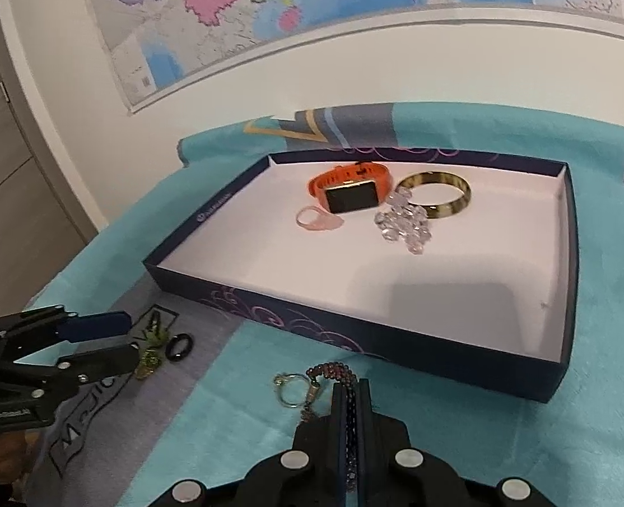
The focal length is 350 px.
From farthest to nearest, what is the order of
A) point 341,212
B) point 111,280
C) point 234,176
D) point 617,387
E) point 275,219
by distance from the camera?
point 234,176, point 111,280, point 275,219, point 341,212, point 617,387

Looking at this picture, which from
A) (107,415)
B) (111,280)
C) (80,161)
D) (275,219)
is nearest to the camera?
(107,415)

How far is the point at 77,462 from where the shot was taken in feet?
0.534

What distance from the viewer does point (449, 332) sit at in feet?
0.530

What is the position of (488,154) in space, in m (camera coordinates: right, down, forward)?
(0.137, -0.084, 0.240)

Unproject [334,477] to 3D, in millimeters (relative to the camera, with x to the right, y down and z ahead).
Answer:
(4, 52, 68)

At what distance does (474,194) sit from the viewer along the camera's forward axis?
0.817 ft

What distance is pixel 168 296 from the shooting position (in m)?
0.272

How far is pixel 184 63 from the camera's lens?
1.650 ft

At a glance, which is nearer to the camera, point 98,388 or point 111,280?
point 98,388

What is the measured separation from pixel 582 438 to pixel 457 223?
165mm

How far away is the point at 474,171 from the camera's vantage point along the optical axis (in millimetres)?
254

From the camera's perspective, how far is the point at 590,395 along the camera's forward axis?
107 mm

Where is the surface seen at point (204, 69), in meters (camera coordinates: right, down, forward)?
(-0.181, -0.308, 0.491)

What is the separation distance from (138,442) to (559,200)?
340 millimetres

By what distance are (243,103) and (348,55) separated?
0.656 feet

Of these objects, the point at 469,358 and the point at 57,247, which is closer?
the point at 469,358

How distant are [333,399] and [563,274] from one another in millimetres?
155

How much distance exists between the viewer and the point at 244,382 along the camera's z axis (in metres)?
0.179

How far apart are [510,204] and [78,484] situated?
366 mm

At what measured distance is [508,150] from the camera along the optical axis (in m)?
0.296

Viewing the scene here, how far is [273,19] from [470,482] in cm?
48.6

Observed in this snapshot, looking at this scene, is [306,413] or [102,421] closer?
[306,413]
